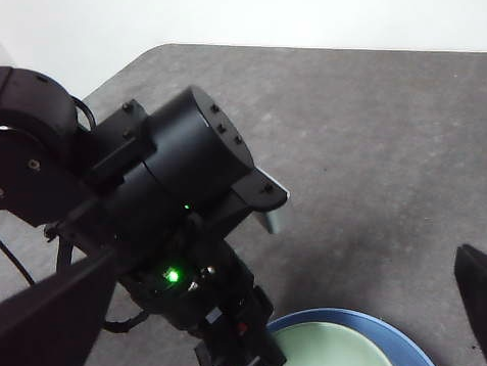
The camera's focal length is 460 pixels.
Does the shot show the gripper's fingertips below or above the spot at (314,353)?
Above
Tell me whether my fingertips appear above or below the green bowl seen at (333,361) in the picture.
Above
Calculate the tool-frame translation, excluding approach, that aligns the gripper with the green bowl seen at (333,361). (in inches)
Right: 1.5 in and down: 8.8 in
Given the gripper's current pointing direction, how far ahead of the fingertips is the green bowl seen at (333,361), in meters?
0.183 m
